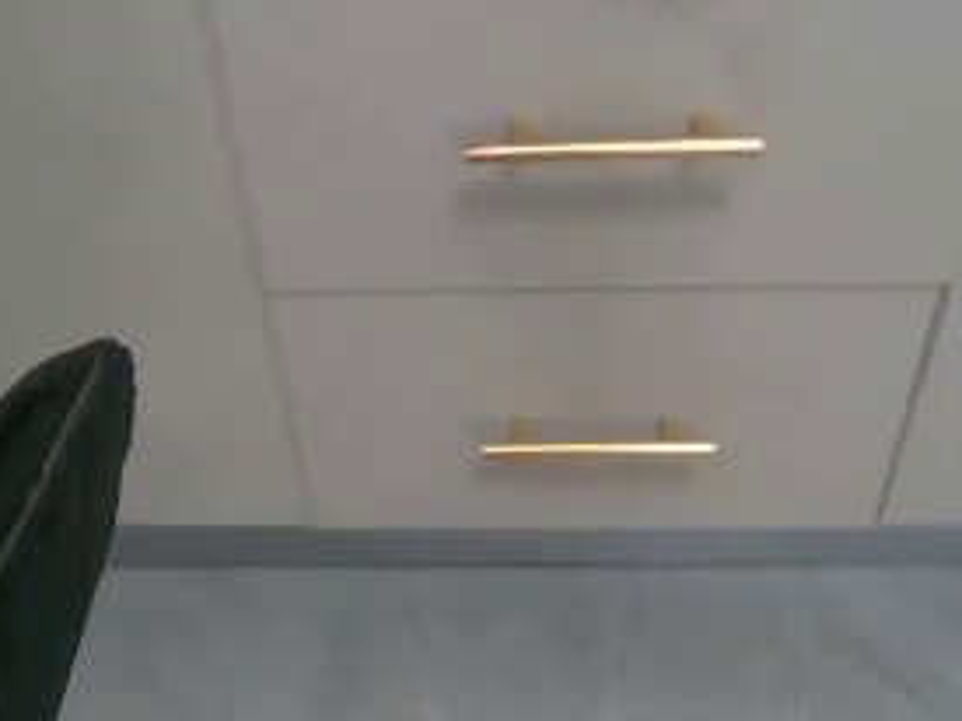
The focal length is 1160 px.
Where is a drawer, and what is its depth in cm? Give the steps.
Position in the image: (771, 369)
Endpoints: (295, 409), (904, 409)
Size in pixels = 904 − 295 = 609 px
Actual size ≈ 40.2 cm
Depth = focal length × actual size / size in pixels = 1160 × 40.2 / 609 = 76.6 cm
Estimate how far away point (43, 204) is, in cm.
65.9
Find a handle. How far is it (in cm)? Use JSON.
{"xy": [708, 141], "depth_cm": 60.7}
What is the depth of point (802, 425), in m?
0.770
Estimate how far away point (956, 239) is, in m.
0.668
